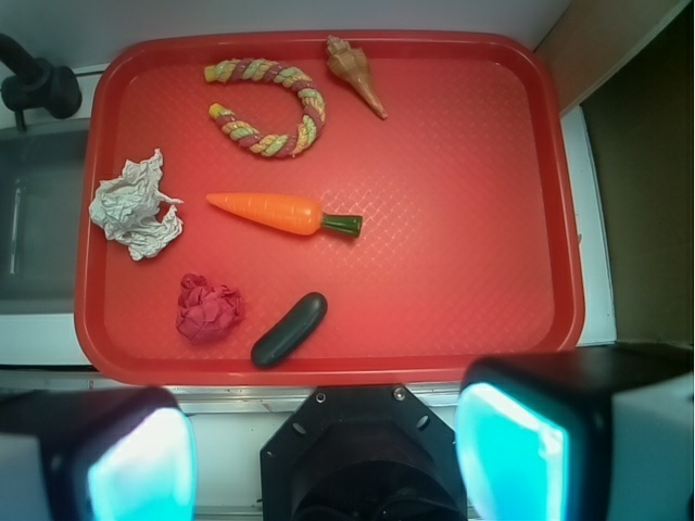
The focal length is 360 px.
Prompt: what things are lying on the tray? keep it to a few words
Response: braided rope, spiral shell, carrot, white and red crumpled paper, dark green cucumber-like object

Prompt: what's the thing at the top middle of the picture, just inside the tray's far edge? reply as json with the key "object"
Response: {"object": "seashell"}

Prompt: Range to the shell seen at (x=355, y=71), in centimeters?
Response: 29.6 cm

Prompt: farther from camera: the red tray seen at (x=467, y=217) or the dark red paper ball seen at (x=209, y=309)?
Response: The red tray

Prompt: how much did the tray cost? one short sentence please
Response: i can't tell what the tray cost from a photo.

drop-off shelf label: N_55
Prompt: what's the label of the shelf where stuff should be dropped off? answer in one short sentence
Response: the drop-off shelf label is N_55.

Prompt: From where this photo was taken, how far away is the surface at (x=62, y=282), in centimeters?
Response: 28.9 cm

